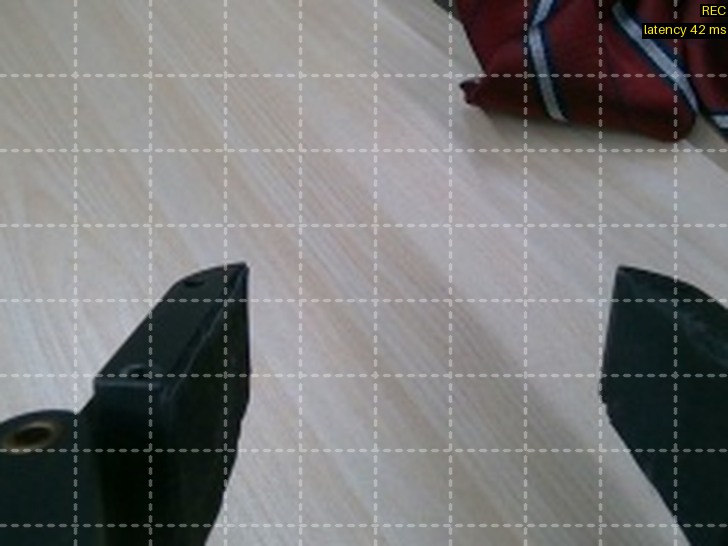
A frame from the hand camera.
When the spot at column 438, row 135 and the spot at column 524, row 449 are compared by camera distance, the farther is the spot at column 438, row 135.
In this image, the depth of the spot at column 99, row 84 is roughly 253 mm.
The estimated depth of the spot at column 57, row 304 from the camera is 219 mm.
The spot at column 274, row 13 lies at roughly 247 mm from the camera.
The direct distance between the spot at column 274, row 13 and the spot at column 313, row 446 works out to 163 mm.
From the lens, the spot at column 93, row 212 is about 230 mm away.
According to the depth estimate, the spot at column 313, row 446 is 185 mm from the camera.
